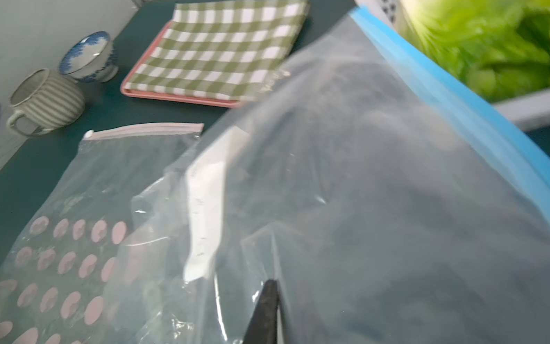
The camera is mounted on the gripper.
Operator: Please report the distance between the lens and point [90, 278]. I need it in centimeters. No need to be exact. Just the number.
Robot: 30
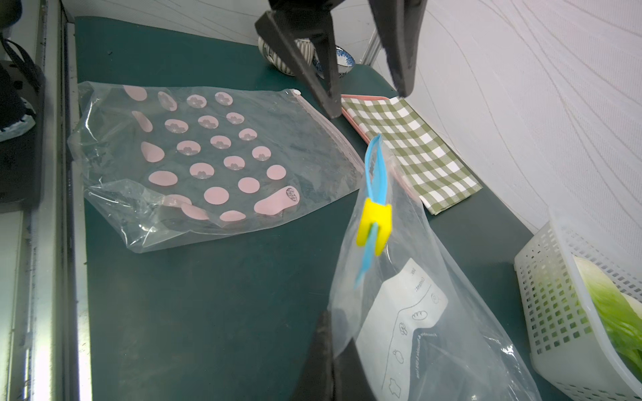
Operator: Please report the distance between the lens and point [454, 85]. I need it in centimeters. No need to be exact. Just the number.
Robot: 61
